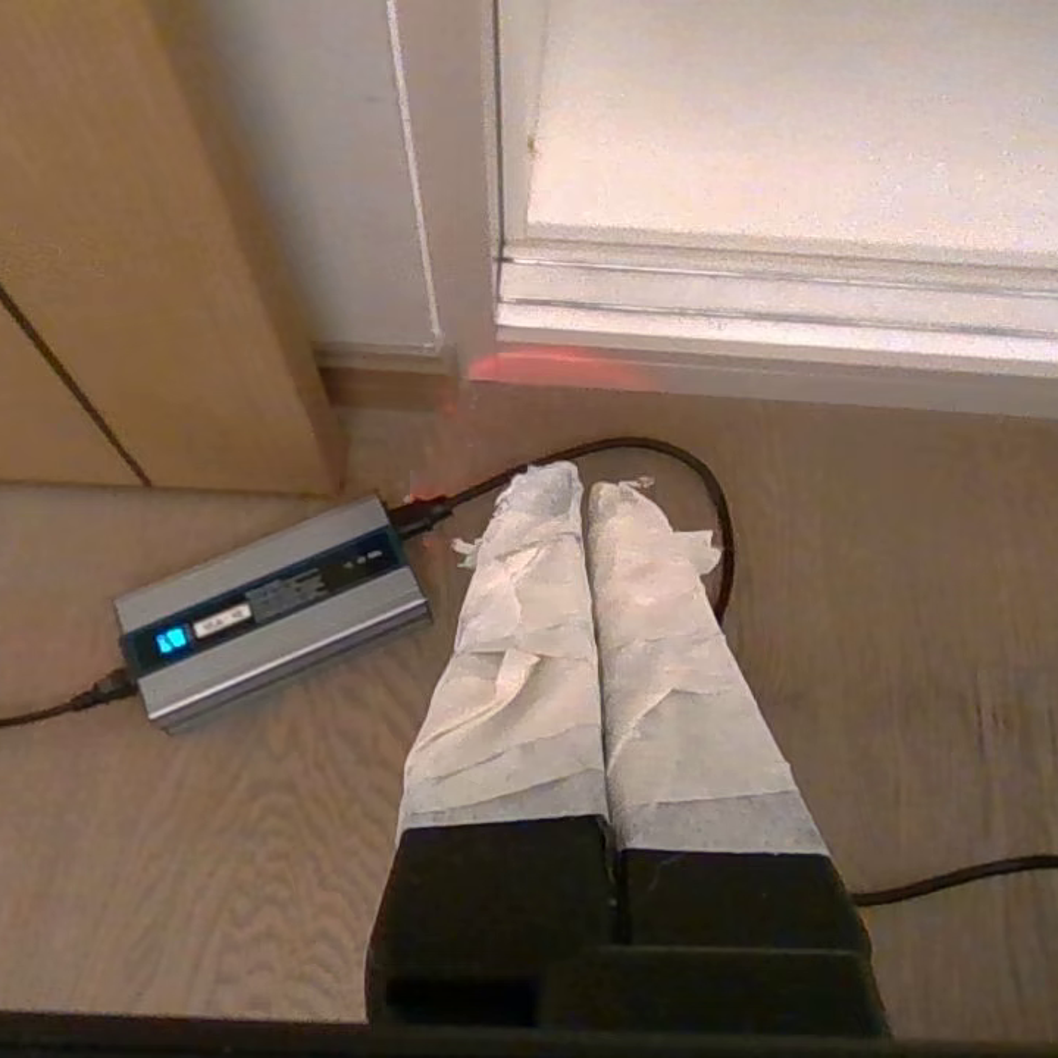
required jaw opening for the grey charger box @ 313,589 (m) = 0.111
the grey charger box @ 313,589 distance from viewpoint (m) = 0.747
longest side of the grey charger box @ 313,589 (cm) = 22.7
